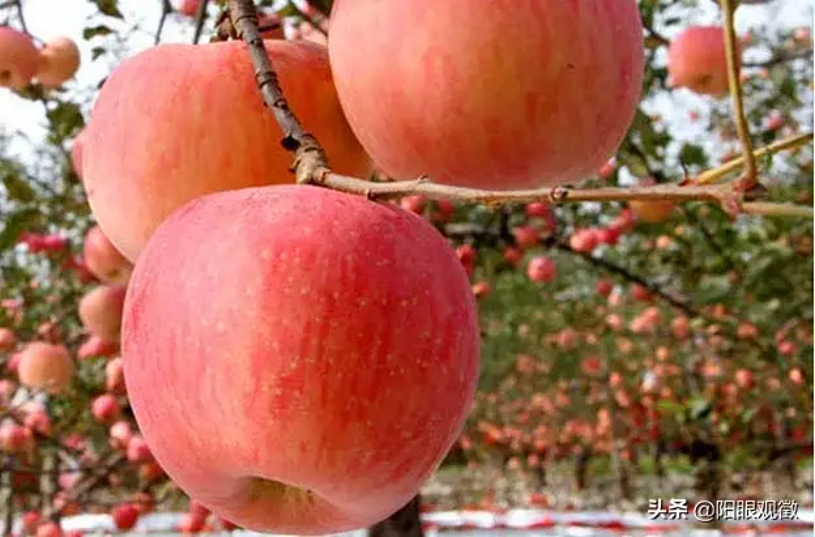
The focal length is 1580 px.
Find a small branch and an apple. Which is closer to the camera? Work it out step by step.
Small branch: pixel (756, 154), depth ≈ 35.7 cm
Apple: pixel (200, 131), depth ≈ 43.7 cm
Compare the depths: 35.7 < 43.7
Closer to the camera: small branch
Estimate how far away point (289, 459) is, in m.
0.374
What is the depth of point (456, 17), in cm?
41.6
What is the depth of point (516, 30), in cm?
41.3
